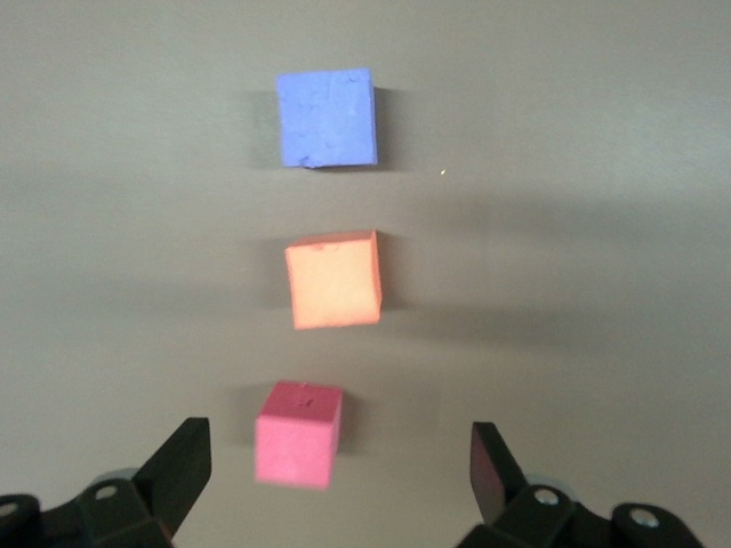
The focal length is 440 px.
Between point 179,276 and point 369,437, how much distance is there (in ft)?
0.735

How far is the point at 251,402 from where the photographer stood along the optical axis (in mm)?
410

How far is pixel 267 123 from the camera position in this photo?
1.142ft

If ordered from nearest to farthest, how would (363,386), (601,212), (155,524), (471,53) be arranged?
(155,524)
(471,53)
(601,212)
(363,386)

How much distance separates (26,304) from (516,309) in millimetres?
436

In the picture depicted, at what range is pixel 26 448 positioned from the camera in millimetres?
437

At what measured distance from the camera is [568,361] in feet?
1.247

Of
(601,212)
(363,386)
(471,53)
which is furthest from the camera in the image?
(363,386)

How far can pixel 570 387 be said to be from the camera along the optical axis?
38.6 centimetres

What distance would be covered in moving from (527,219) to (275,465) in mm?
283

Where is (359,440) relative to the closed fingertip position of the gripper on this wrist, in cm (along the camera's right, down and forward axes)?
(0.1, 8.8, 24.8)

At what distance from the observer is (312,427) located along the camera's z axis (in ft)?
1.136

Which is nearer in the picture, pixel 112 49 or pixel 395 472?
pixel 112 49

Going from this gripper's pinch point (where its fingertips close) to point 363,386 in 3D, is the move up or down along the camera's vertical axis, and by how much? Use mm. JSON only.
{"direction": "down", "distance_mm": 35}

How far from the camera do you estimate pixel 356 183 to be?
0.356 metres

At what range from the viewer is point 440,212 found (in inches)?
14.05

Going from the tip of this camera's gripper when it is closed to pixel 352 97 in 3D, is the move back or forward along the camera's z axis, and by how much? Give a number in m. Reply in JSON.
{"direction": "forward", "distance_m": 0.120}

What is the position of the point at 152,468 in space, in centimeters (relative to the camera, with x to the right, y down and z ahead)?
(-5.7, 5.0, 11.6)

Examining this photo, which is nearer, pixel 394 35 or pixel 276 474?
pixel 394 35

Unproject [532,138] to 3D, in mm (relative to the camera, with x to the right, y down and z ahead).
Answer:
(126, -108, 338)

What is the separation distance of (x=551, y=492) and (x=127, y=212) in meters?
0.380

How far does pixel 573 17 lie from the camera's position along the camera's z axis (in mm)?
317

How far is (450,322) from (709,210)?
22.0cm

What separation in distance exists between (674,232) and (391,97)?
0.813 feet

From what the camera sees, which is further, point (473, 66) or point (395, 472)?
point (395, 472)

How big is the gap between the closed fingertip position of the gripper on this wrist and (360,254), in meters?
0.166

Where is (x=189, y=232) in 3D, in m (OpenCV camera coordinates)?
(-0.152, -0.039, 0.373)
